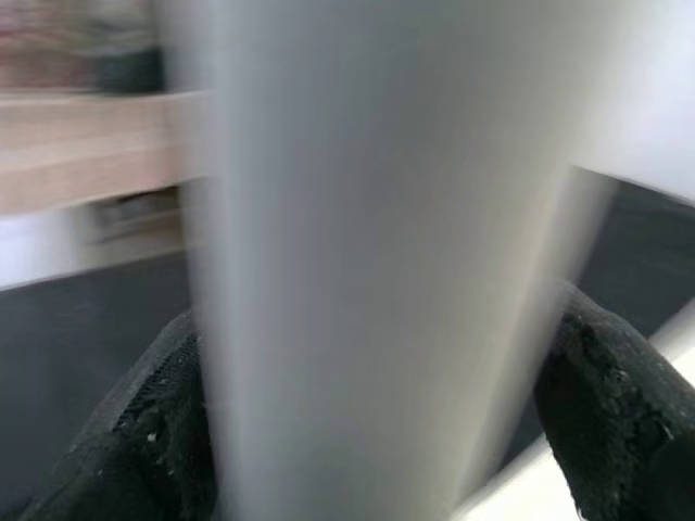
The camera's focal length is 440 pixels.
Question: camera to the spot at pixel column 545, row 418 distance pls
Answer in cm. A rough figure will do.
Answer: 8 cm.

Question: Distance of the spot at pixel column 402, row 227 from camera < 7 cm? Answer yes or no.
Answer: Yes.

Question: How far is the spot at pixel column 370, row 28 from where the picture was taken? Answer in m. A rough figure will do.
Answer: 0.04 m.

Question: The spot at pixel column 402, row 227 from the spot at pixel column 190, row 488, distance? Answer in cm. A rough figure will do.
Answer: 5 cm.

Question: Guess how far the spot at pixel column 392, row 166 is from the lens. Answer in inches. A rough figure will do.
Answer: 2 in.

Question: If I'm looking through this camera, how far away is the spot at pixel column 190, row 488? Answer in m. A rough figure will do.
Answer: 0.07 m.

